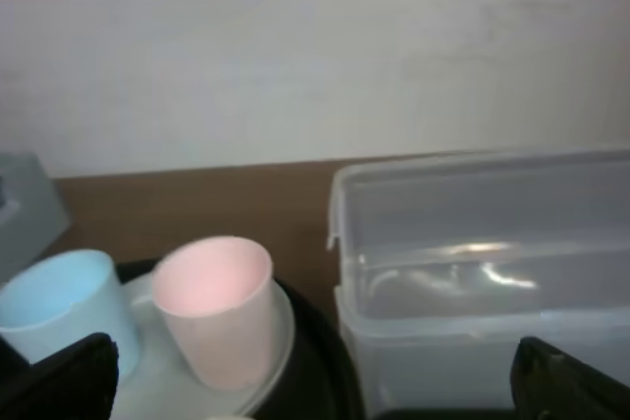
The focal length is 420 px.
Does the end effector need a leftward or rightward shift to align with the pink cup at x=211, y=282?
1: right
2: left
2
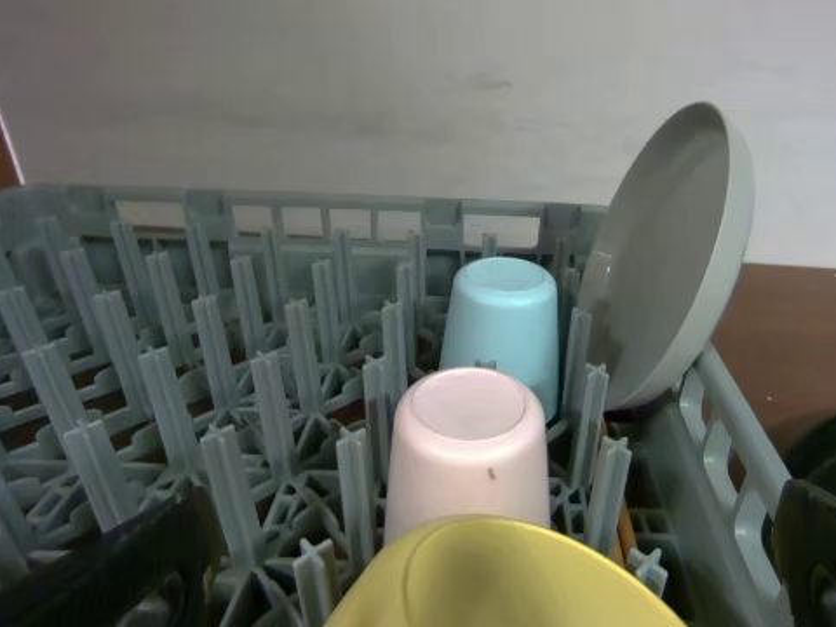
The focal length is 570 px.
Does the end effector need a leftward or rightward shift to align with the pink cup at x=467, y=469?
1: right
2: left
2
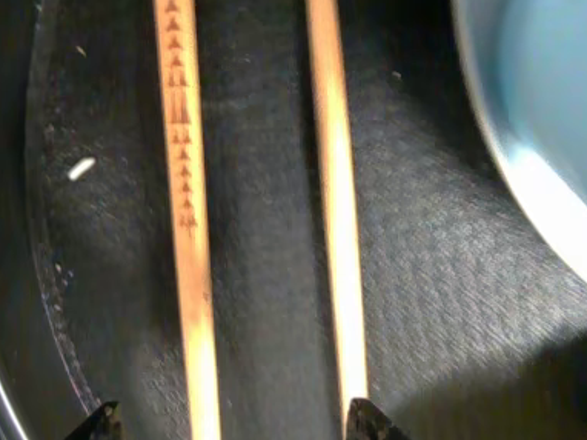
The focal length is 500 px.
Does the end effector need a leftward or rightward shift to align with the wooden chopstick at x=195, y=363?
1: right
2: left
2
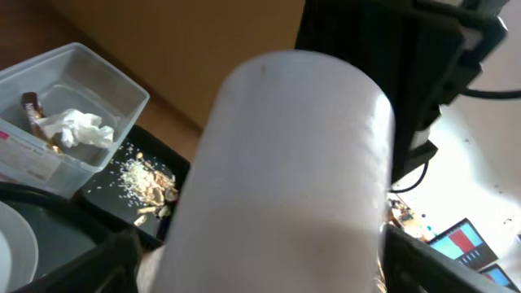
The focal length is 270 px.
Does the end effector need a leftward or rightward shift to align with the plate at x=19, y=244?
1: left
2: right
1
